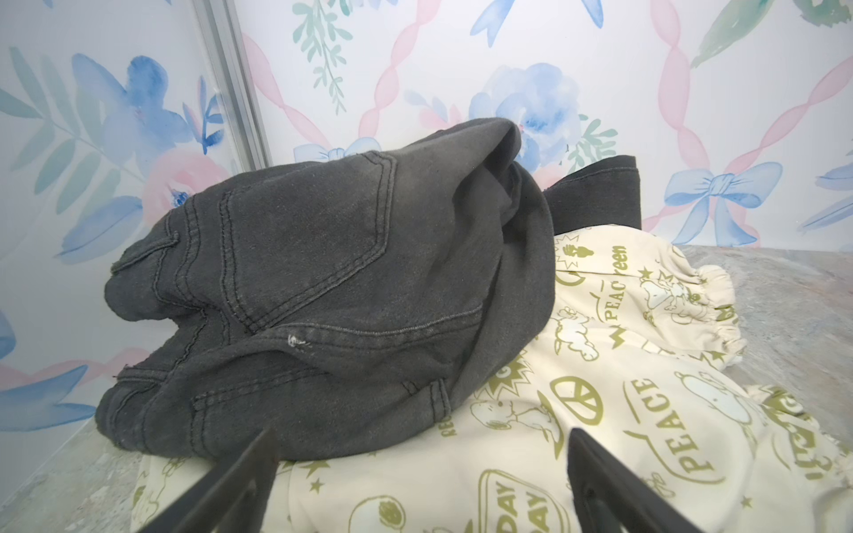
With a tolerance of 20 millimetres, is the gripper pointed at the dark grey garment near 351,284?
No.
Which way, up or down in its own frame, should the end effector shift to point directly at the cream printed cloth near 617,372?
Down.
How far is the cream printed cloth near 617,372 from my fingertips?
~0.145 metres.
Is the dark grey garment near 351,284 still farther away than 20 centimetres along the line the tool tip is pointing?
No.
